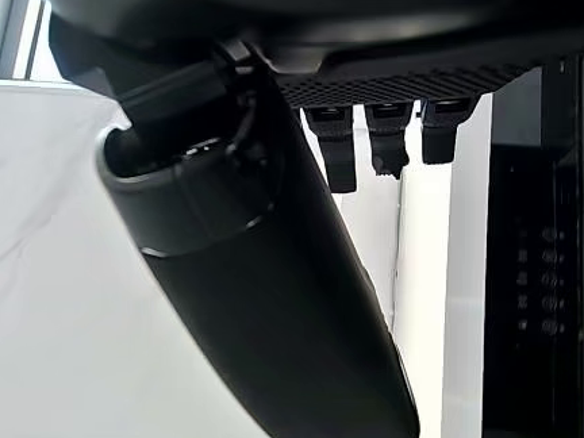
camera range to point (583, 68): 40cm
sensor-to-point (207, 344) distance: 7cm
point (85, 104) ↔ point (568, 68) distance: 98cm
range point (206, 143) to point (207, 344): 4cm
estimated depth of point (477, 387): 38cm
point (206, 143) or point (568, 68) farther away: point (568, 68)
